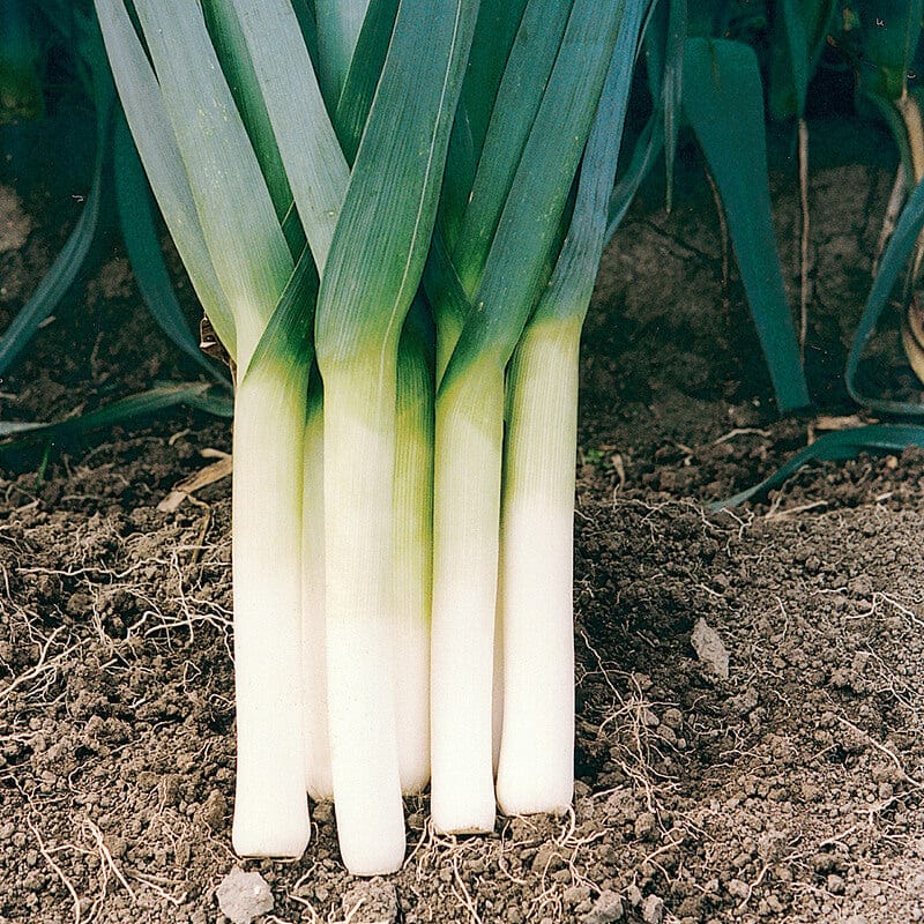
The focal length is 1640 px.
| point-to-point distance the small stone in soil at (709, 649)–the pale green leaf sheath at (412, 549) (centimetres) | 23.7 |
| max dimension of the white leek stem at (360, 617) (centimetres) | 26.6 |
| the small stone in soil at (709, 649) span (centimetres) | 4.1 |
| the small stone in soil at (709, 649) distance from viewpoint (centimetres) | 102.6 |
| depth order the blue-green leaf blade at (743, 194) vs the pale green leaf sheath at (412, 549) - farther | blue-green leaf blade |
